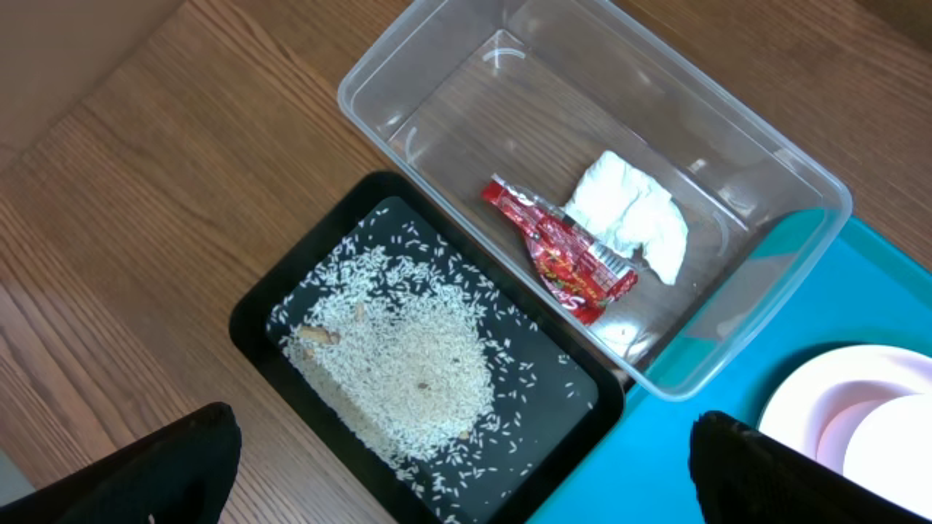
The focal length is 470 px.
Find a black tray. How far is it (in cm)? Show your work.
Position in the image: (571, 443)
Edge pixels: (301, 240), (549, 492)
Span in the image = √((549 - 301)² + (492 - 240)²) = 354 px
Actual span ≈ 28.5 cm
Distance from the camera = focal length × actual span / span in the image = 470 × 28.5 / 354 = 37.8 cm
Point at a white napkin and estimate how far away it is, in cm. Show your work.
Position in the image: (619, 205)
Edge pixels: (581, 180), (685, 248)
Span in the image = √((685 - 581)² + (248 - 180)²) = 124 px
Actual span ≈ 9.8 cm
Distance from the camera = focal length × actual span / span in the image = 470 × 9.8 / 124 = 37.1 cm
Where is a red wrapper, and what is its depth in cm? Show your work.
Position in the image: (587, 275)
Edge pixels: (483, 191), (613, 299)
Span in the image = √((613 - 483)² + (299 - 191)²) = 169 px
Actual span ≈ 13.1 cm
Distance from the camera = focal length × actual span / span in the image = 470 × 13.1 / 169 = 36.4 cm
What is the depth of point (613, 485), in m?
0.37
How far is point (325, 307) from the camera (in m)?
0.41
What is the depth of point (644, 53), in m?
0.33
